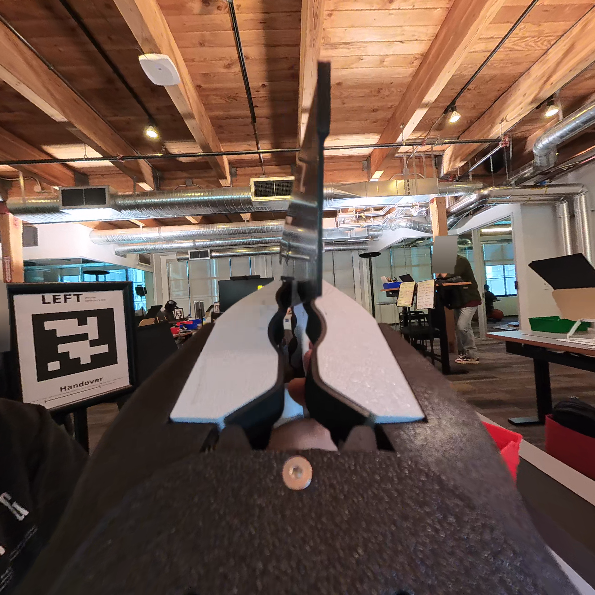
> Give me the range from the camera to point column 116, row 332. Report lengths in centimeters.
67.0 centimeters from the camera.
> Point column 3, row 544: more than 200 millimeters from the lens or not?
Yep
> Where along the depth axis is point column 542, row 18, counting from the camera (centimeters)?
I'd say 224.0 centimeters.
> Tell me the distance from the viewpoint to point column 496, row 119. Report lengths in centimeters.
Estimated at 317.8 centimeters.
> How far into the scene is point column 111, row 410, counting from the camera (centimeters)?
It's roughly 286.6 centimeters from the lens.
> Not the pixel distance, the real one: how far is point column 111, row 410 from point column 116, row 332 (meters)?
Best guess: 3.001 meters.
